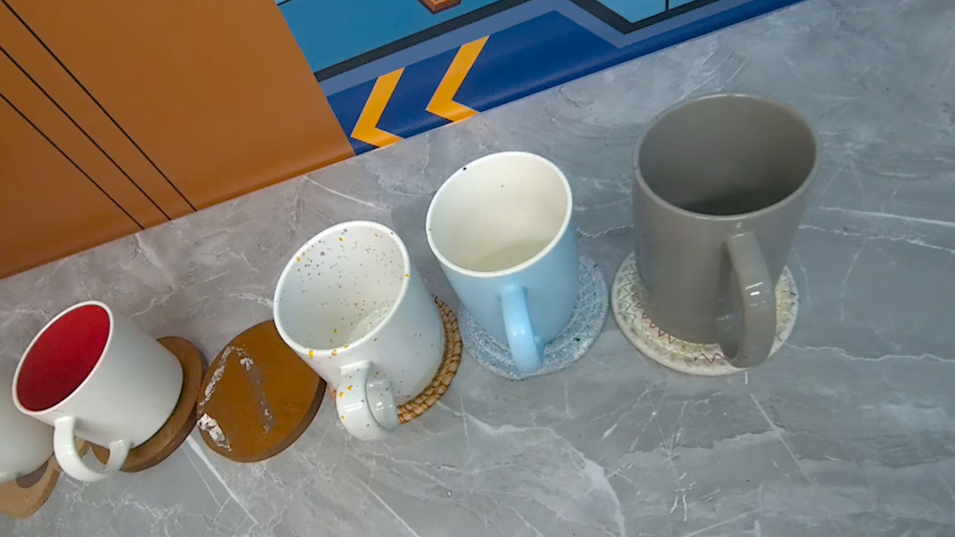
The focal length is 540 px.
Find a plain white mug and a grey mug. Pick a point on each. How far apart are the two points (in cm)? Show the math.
Plain white mug: pixel (96, 380), depth ~ 36.8 cm
Grey mug: pixel (728, 147), depth ~ 28.7 cm
Offset across the image ~ 40.8 cm
Depth offset = 36.8 - 28.7 = 8.1 cm
Distance = sqrt(offset across the image**2 + depth offset**2) = sqrt(40.8**2 + 8.1**2) = 41.6 cm
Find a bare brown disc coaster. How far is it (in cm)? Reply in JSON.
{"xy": [261, 397], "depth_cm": 41.3}
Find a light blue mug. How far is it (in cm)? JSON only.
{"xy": [500, 211], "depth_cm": 34.3}
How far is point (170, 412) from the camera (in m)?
0.43
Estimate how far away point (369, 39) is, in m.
0.48
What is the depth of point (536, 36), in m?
0.50
